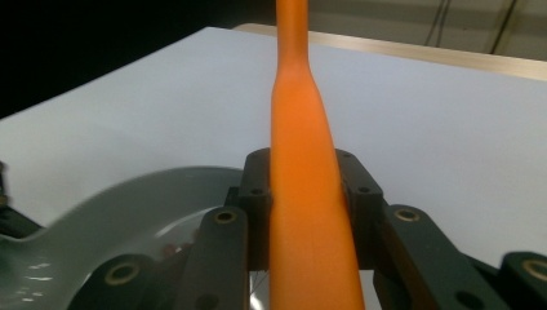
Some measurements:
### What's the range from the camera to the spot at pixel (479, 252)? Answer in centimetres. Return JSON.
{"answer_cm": 16.0}

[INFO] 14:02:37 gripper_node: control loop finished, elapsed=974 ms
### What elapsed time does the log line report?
974 ms

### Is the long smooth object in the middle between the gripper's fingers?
Yes, it is.

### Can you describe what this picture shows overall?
A dark gripper is holding a long, smooth orange object that looks like a handle, above a pale tabletop. A shiny grey dish-like item with a curved rim sits at the lower left. The area beyond the table is black on the left and a dull beige on the right.

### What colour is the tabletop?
White or pale grey

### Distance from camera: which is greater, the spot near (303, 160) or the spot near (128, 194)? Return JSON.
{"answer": "spot near (128, 194)"}

